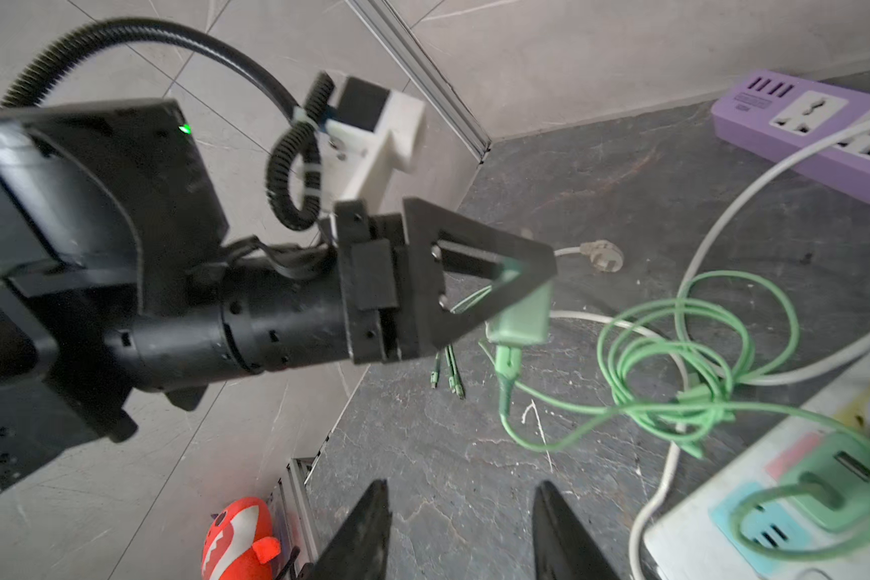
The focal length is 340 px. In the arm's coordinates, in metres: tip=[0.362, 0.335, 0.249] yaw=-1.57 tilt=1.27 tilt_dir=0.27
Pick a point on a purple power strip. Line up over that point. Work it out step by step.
Purple power strip: pixel (829, 170)
Where the gripper would land: (665, 556)
Offset right in the picture: about 0.198 m
Offset up in the picture: about 0.214 m
Picture right, in the arm's axes = (cos(yaw), sin(yaw)) = (cos(-1.57), sin(-1.57)) = (0.001, -1.000)
Picture up, in the arm's axes = (-sin(yaw), cos(yaw)) = (1.000, 0.001)
Move = offset right * picture right + offset up * picture up = 0.198 * (0.001, -1.000) + 0.214 * (1.000, 0.001) = (0.214, -0.198) m
Target = tip + move = (0.362, 0.335) + (0.214, -0.198) = (0.576, 0.137) m
Distance to move = sqrt(0.214^2 + (-0.198)^2) = 0.292 m
Already lined up (within 0.02 m)? 0.292 >= 0.02, so no
